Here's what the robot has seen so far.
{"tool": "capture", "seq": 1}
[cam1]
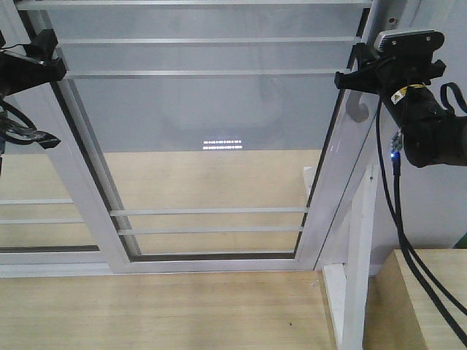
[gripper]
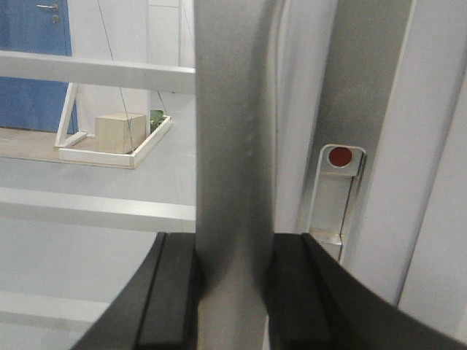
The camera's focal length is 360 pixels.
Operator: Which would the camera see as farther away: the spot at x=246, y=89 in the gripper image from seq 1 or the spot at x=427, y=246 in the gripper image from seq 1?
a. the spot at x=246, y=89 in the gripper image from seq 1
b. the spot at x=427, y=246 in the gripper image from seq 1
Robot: b
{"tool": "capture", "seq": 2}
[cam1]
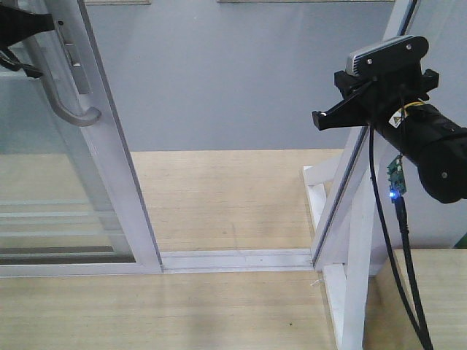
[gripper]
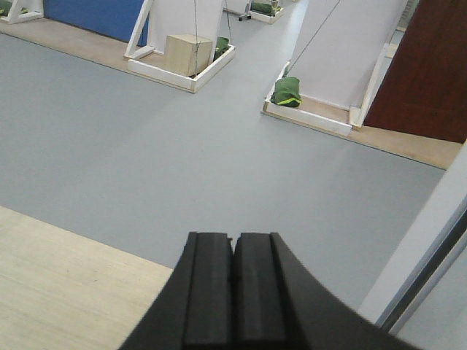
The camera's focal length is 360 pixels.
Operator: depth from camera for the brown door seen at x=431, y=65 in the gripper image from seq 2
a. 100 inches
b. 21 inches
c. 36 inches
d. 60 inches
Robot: a
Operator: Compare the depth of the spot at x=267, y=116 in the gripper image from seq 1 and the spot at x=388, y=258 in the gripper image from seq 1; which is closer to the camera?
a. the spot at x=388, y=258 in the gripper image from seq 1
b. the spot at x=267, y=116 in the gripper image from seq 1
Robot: b
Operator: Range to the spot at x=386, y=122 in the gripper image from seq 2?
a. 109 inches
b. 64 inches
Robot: a
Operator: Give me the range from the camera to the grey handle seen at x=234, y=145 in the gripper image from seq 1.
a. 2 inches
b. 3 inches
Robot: b
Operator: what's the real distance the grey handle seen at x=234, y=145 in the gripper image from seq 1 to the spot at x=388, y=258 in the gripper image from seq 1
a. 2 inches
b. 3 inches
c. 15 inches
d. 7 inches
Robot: d
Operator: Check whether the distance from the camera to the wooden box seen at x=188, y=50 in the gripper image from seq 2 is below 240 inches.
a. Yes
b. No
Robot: a
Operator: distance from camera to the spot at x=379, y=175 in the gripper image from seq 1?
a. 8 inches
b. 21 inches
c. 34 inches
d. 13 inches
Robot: a
